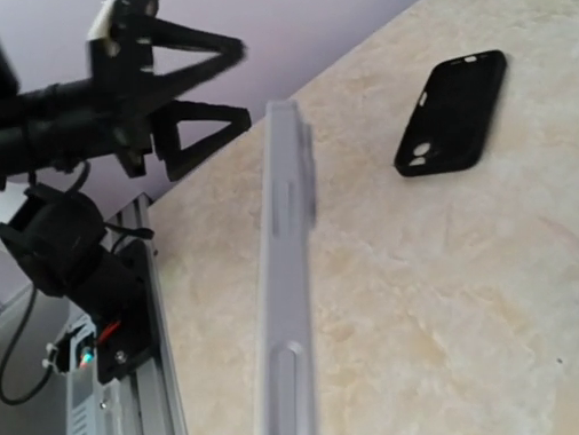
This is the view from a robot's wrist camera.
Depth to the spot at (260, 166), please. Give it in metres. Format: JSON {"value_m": 0.642}
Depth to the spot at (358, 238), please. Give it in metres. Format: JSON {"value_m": 0.467}
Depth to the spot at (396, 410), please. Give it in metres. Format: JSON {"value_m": 0.340}
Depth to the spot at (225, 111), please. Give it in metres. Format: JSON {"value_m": 0.458}
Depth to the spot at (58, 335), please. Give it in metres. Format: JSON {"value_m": 0.632}
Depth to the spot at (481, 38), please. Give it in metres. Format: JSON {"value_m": 0.567}
